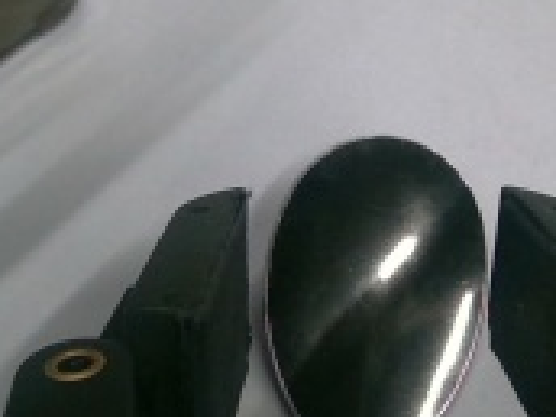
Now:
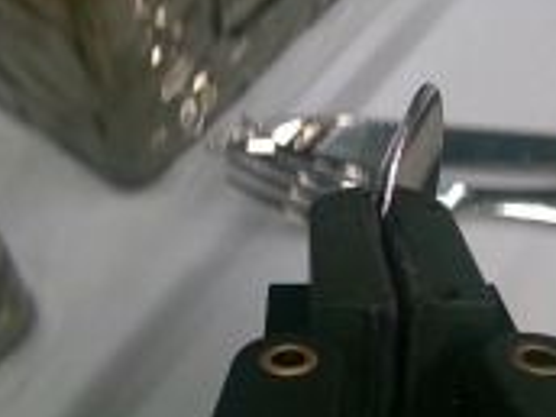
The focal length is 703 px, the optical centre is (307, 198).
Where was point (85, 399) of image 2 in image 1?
[137, 86]
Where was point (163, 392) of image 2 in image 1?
[230, 90]
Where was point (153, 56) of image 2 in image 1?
out of view
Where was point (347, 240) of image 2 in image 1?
on the gripper
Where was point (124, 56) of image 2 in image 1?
out of view
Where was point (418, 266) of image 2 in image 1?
on the gripper
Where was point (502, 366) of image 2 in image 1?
on the gripper
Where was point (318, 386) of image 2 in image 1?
on the gripper
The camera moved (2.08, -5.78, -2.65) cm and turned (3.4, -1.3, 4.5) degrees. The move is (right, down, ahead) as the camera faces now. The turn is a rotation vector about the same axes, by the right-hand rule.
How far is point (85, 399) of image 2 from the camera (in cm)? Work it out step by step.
Same point in image 1: (137, 86)
Lens distortion: small
With the camera's turn undone = (137, 86) rotated by (-3.4, 1.3, -4.5) degrees = (148, 142)
Disparity in y = 142 - 399 = -257 px
Pixels from centre = 142 - 198 = -56 px
Depth = (focal length * move down - pixels from centre * move ahead) / disparity = (703 * (-5.78) - (-56) * (-2.65)) / (-257) = (-4063.34 - 148.4) / (-257) = -4211.74 / (-257) = 16.4 cm
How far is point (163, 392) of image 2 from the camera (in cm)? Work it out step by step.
Same point in image 1: (230, 90)
Lens distortion: small
With the camera's turn undone = (230, 90) rotated by (-3.4, 1.3, -4.5) degrees = (240, 138)
Disparity in y = 138 - 392 = -254 px
Pixels from centre = 138 - 198 = -60 px
Depth = (focal length * move down - pixels from centre * move ahead) / disparity = (703 * (-5.78) - (-60) * (-2.65)) / (-254) = (-4063.34 - 159) / (-254) = -4222.34 / (-254) = 16.6 cm
